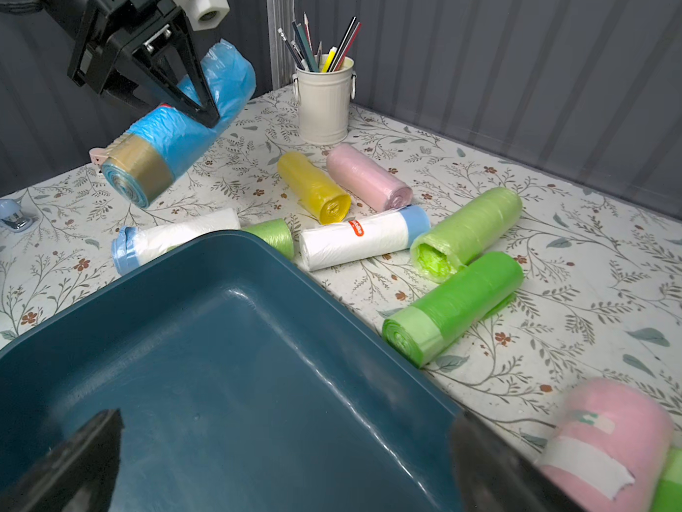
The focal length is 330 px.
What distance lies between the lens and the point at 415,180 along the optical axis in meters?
0.52

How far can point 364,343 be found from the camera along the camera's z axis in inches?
9.96

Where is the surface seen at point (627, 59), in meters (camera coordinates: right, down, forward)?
(0.343, -0.224, 0.457)

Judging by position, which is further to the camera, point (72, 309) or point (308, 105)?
point (308, 105)

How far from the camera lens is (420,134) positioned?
625mm

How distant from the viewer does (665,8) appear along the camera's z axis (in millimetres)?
418

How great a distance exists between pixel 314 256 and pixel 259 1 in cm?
65.2

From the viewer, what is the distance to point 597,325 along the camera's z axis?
36.5cm

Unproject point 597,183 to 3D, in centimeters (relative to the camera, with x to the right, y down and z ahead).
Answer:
(36.6, -10.0, 54.6)

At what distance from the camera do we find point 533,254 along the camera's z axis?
16.83 inches

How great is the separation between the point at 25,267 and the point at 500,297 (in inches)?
21.47

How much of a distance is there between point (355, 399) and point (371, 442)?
0.03 m

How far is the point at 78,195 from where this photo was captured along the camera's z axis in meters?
0.46

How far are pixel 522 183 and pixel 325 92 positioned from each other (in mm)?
322

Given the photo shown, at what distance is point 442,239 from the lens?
0.36 metres

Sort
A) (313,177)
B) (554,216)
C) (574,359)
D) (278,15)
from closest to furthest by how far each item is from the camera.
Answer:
(574,359)
(313,177)
(554,216)
(278,15)

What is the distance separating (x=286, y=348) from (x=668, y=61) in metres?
0.53

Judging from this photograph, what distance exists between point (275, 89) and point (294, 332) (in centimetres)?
71.9

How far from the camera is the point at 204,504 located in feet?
0.74

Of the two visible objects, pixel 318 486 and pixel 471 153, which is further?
pixel 471 153

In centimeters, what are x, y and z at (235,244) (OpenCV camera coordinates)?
(-10.6, -1.1, 31.4)

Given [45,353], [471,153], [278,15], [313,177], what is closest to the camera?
[45,353]

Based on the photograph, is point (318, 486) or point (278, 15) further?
point (278, 15)
